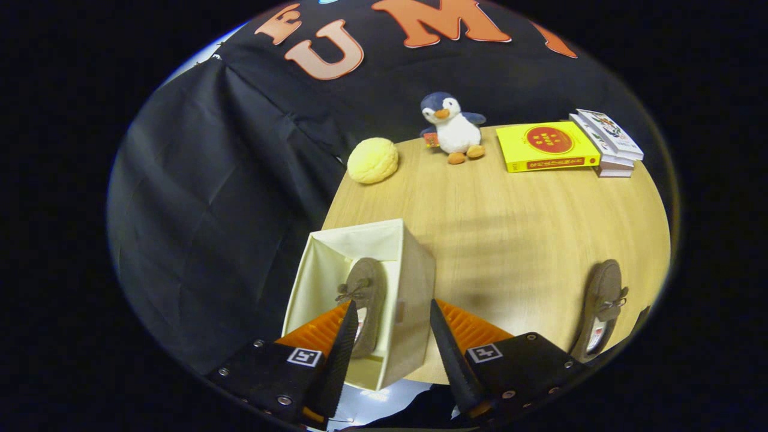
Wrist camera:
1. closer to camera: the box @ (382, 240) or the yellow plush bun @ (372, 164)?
the box
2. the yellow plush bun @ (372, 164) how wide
5.8 inches
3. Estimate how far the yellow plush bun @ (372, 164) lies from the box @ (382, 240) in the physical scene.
12.5 inches
